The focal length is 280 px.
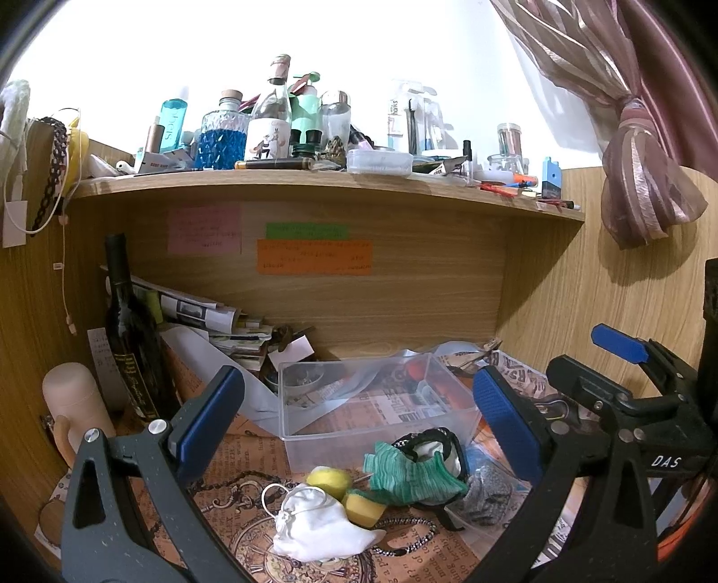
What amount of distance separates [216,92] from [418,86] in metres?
0.378

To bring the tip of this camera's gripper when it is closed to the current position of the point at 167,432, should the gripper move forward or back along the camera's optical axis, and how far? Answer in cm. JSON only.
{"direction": "back", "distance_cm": 7.2}

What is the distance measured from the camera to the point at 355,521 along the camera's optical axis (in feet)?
0.559

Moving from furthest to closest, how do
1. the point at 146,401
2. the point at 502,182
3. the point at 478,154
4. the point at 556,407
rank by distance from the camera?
the point at 478,154 > the point at 556,407 > the point at 502,182 > the point at 146,401

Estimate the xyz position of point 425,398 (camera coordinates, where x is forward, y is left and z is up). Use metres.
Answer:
(0.442, -0.115, -0.189)

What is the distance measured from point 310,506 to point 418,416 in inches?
10.58

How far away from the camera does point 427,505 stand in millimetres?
212

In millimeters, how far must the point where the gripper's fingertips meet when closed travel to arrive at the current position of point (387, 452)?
180

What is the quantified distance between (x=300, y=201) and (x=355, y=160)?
238 millimetres

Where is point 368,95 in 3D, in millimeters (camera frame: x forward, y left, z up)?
(439, -19, 377)

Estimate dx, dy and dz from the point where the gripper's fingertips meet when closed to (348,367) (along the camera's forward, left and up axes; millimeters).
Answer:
(291, 16, -89)

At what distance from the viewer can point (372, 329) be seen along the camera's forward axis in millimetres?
535

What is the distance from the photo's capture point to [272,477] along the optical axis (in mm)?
257

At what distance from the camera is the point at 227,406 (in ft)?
0.281

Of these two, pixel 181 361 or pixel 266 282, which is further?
pixel 266 282

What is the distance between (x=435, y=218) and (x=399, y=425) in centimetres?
38.4

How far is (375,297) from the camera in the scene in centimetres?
52.0

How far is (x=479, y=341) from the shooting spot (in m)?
0.601

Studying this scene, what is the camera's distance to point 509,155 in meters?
0.396

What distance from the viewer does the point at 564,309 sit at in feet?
1.294

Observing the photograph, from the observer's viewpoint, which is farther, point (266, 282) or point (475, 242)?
point (475, 242)

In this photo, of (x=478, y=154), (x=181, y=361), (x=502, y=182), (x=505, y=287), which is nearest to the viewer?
(x=181, y=361)

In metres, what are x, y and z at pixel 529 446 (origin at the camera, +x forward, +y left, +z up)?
(0.061, -0.051, -0.047)

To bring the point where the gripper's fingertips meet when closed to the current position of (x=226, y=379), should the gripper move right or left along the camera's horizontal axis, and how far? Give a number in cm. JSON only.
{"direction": "left", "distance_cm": 4.9}

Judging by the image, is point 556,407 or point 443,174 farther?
point 556,407

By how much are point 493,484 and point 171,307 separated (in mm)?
470

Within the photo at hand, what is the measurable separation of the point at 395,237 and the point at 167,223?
0.427m
